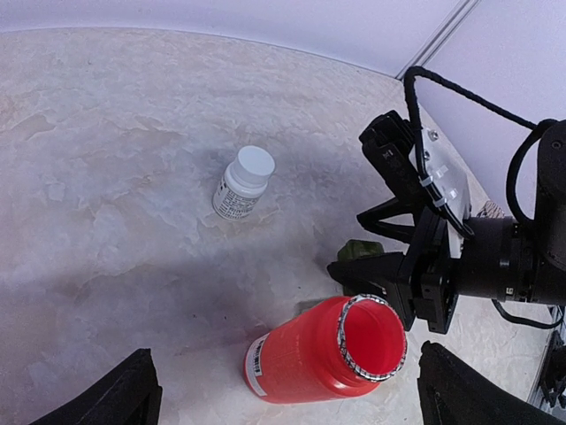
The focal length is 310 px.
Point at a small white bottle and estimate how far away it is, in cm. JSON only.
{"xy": [242, 185], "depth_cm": 22.3}
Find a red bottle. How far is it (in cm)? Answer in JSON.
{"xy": [337, 343], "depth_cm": 12.0}
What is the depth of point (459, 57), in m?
0.66
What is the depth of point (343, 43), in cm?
59.5
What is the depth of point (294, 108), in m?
0.40
